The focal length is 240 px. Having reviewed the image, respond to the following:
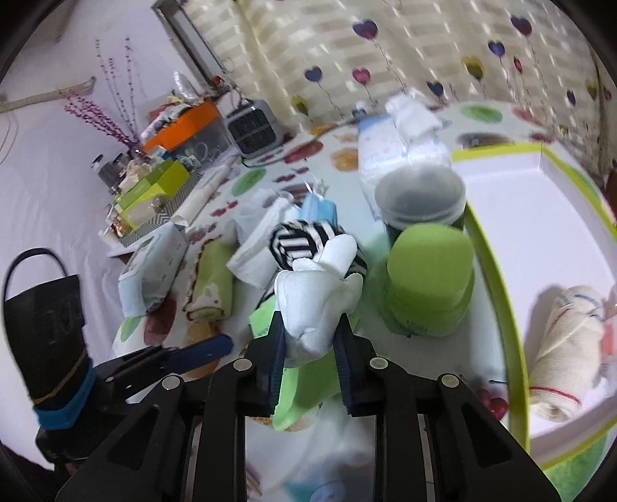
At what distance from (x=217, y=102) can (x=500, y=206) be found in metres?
0.866

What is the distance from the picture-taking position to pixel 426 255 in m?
0.114

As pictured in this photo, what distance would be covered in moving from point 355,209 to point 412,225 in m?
0.123

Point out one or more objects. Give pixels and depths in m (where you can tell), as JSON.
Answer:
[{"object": "dark jar", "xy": [420, 201], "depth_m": 0.143}, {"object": "green sponge block", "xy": [428, 278], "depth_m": 0.107}, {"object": "rolled cream cloth", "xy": [567, 340]}]

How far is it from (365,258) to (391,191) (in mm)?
69

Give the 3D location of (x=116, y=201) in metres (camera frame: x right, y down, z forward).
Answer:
(-0.738, -0.221, 0.678)

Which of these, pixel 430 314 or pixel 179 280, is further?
pixel 179 280

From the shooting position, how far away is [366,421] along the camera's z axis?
12.3 cm

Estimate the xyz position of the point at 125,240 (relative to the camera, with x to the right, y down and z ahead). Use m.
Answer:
(-0.636, -0.064, 0.650)

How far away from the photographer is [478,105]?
0.303m

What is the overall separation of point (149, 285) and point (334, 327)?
0.294 metres

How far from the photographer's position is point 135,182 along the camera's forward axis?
56.6 centimetres

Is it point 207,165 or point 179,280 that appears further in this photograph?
point 207,165

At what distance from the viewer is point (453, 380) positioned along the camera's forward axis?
63 mm

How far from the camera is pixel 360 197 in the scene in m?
0.267

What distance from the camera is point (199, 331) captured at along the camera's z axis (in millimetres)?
239

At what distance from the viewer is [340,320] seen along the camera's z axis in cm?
11.1

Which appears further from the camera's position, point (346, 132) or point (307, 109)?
point (307, 109)
